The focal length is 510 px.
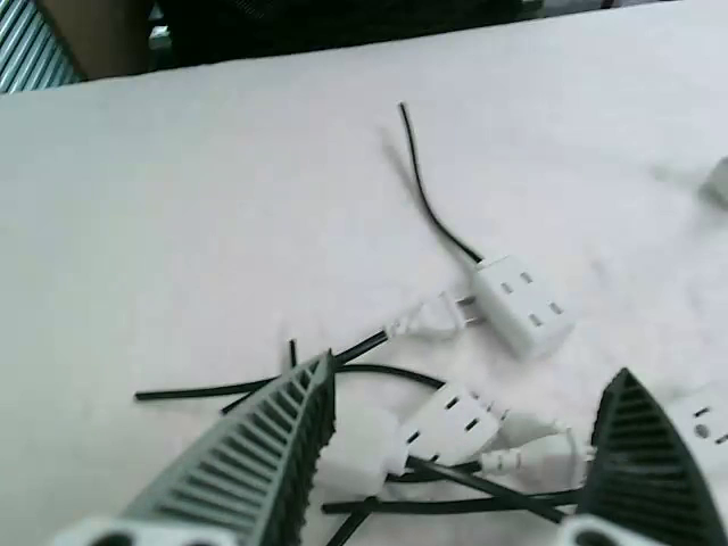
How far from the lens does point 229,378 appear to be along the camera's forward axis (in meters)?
0.257

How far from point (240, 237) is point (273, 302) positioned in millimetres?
53

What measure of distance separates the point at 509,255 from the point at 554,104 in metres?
0.149

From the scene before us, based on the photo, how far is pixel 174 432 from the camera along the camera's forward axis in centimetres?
24.3

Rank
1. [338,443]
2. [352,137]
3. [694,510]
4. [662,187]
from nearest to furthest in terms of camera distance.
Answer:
[694,510] < [338,443] < [662,187] < [352,137]

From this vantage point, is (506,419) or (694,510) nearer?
(694,510)

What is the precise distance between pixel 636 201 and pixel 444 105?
0.141m

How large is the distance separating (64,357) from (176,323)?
0.197ft

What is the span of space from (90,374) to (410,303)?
0.169 m

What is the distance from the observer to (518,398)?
238 millimetres

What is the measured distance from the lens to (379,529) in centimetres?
21.2

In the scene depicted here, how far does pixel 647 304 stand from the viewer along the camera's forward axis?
25.9cm

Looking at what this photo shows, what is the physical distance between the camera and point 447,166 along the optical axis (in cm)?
32.6

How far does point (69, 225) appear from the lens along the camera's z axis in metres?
0.328

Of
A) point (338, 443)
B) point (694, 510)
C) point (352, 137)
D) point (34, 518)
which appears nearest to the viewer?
point (694, 510)

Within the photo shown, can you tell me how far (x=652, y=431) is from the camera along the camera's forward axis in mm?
95

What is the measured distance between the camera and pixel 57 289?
0.300 meters

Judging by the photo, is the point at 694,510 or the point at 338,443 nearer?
the point at 694,510

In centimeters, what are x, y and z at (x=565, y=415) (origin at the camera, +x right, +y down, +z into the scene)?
(9.1, 6.4, 23.2)

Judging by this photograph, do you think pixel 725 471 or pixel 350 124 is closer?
pixel 725 471

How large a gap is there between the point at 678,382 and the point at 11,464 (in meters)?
0.313

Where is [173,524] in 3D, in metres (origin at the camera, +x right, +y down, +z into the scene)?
(-0.028, 0.037, 0.077)

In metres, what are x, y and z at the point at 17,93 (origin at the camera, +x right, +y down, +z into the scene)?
(-0.282, -0.146, 0.418)
